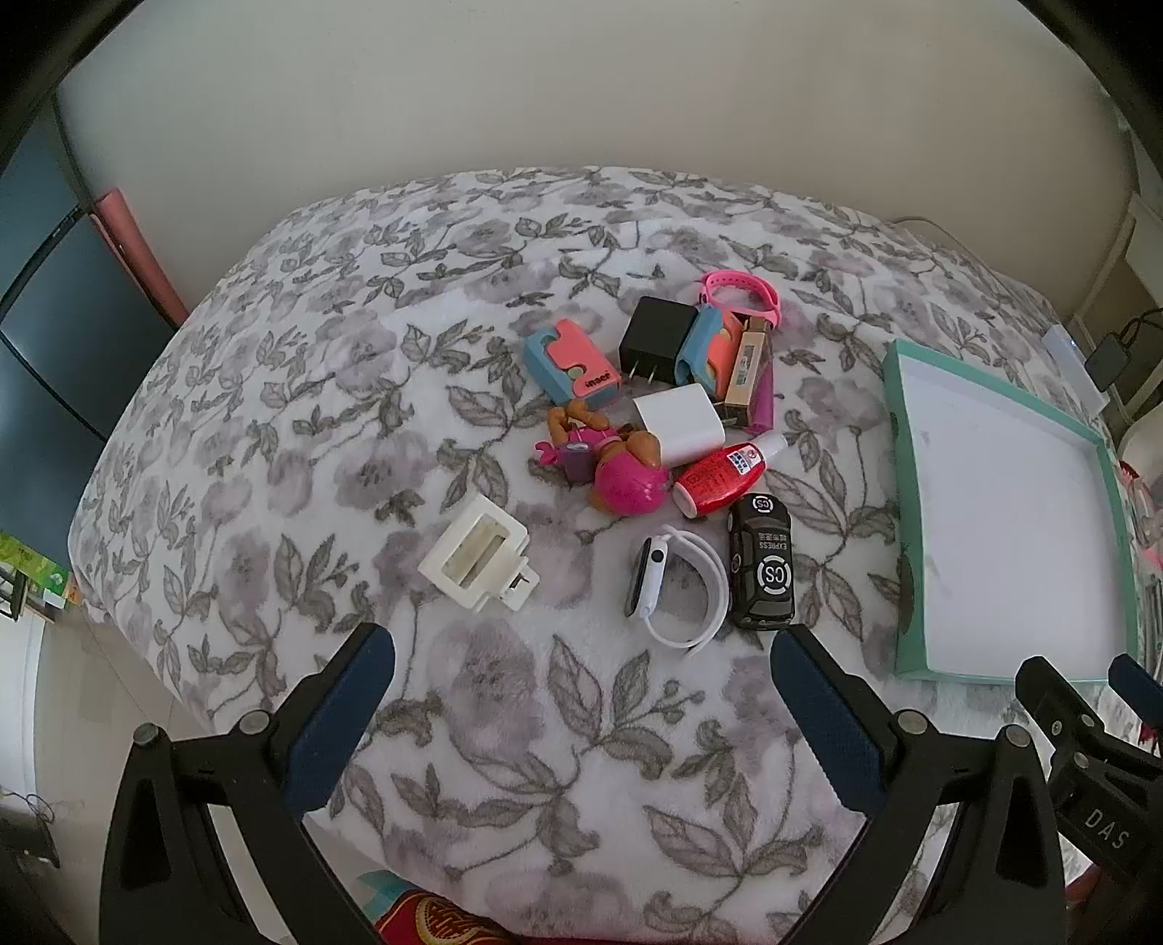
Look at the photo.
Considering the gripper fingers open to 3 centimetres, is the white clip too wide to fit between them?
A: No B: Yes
B: Yes
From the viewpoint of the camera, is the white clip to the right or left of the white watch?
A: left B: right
A: left
